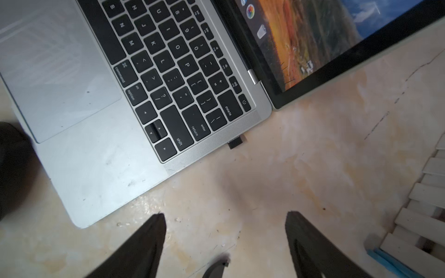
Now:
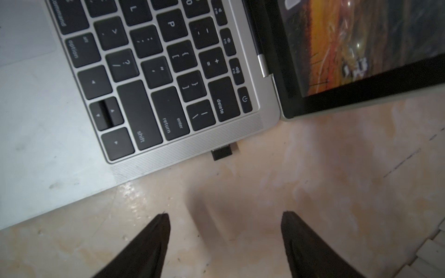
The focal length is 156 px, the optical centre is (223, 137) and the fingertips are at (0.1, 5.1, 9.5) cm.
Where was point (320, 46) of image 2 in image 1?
[284, 58]
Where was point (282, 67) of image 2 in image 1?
[265, 75]
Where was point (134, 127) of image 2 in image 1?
[174, 136]
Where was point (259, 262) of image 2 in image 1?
[279, 223]
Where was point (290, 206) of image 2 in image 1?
[294, 175]
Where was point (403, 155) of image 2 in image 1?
[376, 119]
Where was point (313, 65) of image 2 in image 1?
[284, 70]
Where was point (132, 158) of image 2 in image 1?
[175, 157]
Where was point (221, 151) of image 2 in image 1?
[235, 142]
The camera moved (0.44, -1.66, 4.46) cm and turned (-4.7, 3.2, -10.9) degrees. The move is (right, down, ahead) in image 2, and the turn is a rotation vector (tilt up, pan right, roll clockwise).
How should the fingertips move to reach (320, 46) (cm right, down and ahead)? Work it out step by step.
In image 1: (284, 58)
Lens distortion: small, but non-square pixels can throw off triangulation
Estimated depth ≈ 7.9 cm
Right of the camera ≈ 4.9 cm
Down from the camera ≈ -4.3 cm
From the fingertips = (right, down, depth) - fingertips = (4.9, -4.3, 7.9) - (0.1, 5.1, 9.5) = (4.8, -9.4, -1.6) cm
Between the fingers? no
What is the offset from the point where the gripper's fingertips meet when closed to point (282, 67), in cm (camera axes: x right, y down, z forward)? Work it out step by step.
In image 1: (265, 75)
Lens distortion: small
Corrected for the turn = (265, 75) rotated by (4.7, -3.2, 10.9) degrees = (269, 69)
Shift in x = 269 - 282 = -13 px
Pixels from centre = 269 - 223 = 46 px
Depth = (focal length × move right - pixels from centre × move ahead) / shift = (156 × 0.44 - 46 × 4.46) / (-13) = (68.64 - 205.16) / (-13) = -136.52 / (-13) = 10.5 cm
Right of the camera ≈ 4.0 cm
Down from the camera ≈ -4.4 cm
From the fingertips = (right, down, depth) - fingertips = (4.0, -4.4, 10.5) - (0.1, 5.1, 9.5) = (3.9, -9.5, 1.0) cm
Between the fingers? no
